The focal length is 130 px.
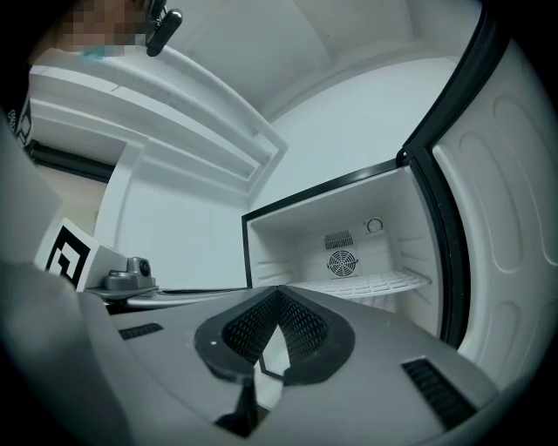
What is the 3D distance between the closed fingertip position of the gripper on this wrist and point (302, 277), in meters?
0.37

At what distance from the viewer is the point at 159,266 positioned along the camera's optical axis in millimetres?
515

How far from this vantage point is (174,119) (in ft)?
1.98

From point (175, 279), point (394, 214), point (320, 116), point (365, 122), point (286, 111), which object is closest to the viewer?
point (394, 214)

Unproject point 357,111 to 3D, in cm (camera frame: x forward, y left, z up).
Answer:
(76.8, -63.8, 88.8)

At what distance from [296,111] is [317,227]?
1459 millimetres

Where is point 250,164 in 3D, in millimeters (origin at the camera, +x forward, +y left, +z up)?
(1176, 264, 556)

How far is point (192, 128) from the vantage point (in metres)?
0.72

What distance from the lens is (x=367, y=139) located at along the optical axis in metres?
0.70

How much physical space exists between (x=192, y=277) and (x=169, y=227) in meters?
0.31

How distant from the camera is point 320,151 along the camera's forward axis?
900 mm

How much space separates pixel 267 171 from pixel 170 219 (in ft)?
2.92

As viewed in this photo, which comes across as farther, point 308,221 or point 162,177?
point 162,177

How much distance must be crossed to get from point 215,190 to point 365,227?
1018 millimetres

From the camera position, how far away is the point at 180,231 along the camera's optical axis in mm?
668

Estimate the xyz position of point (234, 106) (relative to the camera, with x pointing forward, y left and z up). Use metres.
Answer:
(0.638, 0.276, 0.724)

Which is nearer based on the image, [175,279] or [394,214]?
[394,214]

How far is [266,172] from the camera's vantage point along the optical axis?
3.907ft

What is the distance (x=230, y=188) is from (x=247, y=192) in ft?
0.65

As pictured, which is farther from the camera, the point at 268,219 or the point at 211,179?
the point at 211,179

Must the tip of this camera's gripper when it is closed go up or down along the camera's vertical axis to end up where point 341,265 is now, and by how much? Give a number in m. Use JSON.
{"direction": "down", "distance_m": 0.080}

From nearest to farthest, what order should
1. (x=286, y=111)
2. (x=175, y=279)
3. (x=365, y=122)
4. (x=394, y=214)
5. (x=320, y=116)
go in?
(x=394, y=214)
(x=175, y=279)
(x=365, y=122)
(x=320, y=116)
(x=286, y=111)

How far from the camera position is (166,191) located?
65.0 cm

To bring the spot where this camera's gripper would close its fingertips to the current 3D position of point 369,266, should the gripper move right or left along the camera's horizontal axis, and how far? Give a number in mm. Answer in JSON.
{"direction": "right", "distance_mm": 272}

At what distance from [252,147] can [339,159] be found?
69.0cm

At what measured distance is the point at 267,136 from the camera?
90.1 cm

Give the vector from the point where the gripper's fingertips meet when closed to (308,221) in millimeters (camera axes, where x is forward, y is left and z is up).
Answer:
(262, -92, 55)
